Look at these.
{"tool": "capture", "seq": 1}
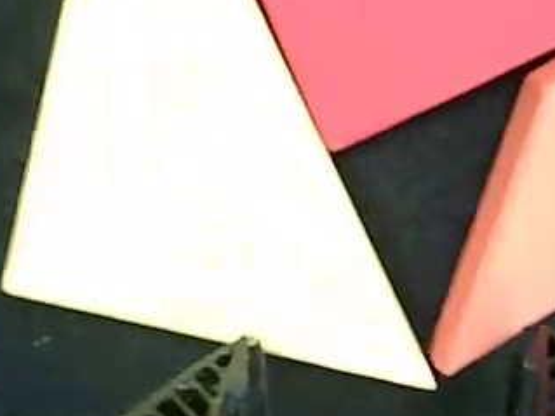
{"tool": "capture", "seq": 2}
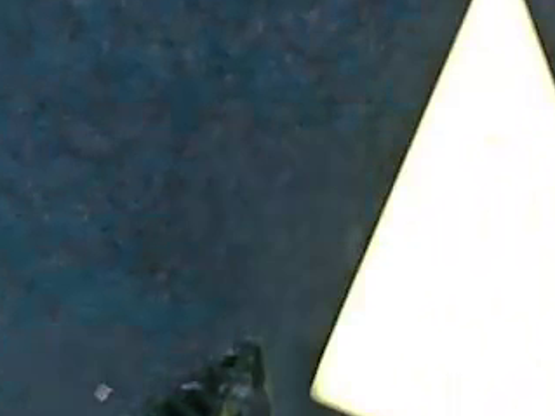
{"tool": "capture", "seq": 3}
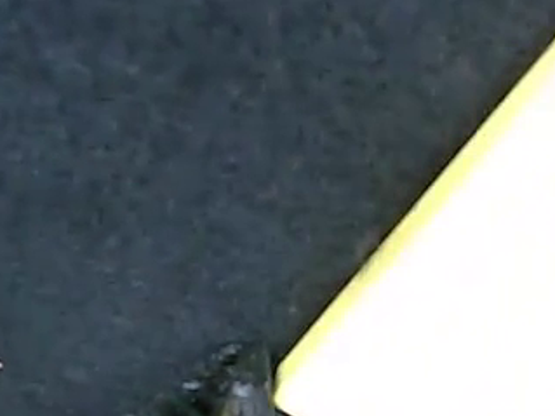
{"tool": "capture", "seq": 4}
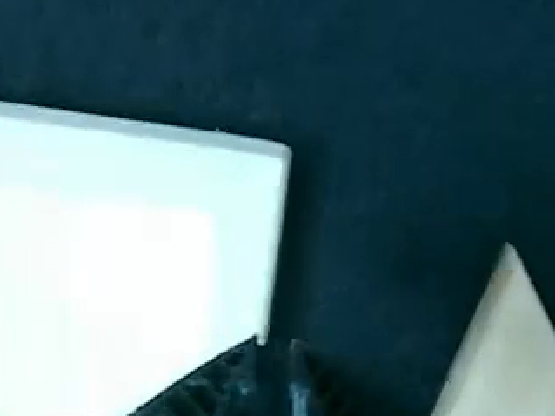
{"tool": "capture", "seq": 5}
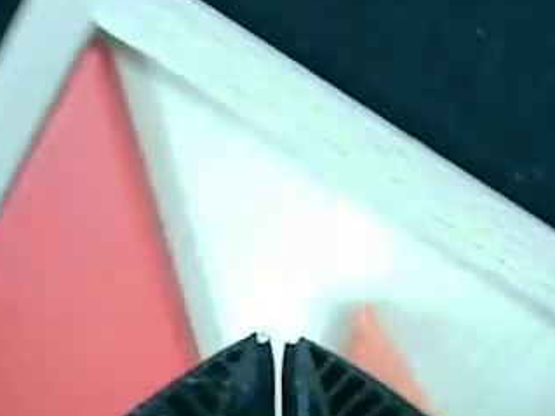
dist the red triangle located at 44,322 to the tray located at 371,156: 64 millimetres
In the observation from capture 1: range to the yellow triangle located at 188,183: 119 millimetres
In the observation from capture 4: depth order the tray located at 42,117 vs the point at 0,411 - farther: the point at 0,411
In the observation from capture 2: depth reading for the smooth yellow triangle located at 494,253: 112 millimetres
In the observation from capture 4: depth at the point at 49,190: 144 millimetres
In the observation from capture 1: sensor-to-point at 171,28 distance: 110 millimetres
